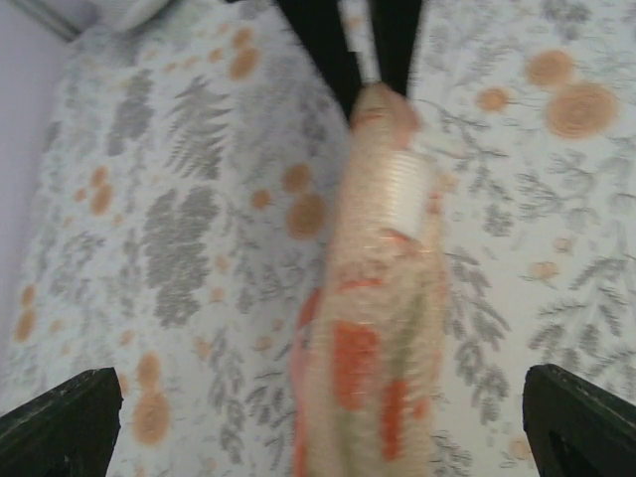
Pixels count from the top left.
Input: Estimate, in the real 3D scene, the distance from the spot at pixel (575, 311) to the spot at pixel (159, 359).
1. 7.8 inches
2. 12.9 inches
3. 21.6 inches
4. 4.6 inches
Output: 2
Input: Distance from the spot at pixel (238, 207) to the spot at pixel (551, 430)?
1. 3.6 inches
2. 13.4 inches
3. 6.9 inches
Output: 2
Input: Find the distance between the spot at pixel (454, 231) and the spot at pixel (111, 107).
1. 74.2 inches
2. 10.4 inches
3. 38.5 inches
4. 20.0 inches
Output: 4
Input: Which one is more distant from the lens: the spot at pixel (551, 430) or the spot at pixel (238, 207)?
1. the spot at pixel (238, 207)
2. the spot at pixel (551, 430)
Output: 1
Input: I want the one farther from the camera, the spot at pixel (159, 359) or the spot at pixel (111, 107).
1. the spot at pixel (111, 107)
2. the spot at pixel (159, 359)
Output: 1
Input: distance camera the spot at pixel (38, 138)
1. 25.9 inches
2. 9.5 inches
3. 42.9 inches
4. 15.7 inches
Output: 1
